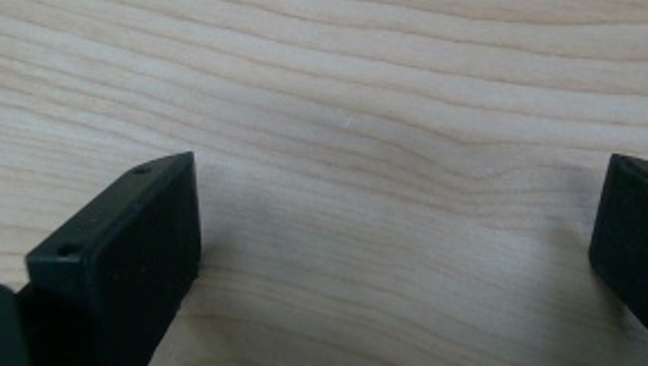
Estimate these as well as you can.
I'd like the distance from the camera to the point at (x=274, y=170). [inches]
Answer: 4.4
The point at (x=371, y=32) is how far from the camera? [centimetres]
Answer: 12.8
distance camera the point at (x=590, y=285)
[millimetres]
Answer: 98
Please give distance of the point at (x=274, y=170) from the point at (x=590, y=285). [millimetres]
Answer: 71
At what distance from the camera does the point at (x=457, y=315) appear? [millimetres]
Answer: 97
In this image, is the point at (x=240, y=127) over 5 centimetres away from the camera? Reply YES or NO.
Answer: YES.
